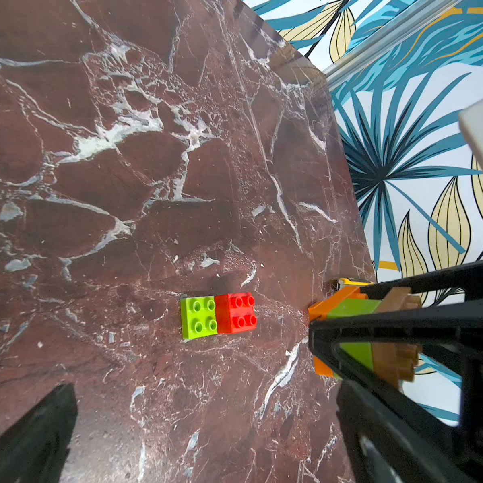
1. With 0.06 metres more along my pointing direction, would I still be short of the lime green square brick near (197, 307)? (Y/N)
Y.
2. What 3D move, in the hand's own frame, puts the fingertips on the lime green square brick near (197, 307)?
Left 0.007 metres; down 0.067 metres; forward 0.124 metres.
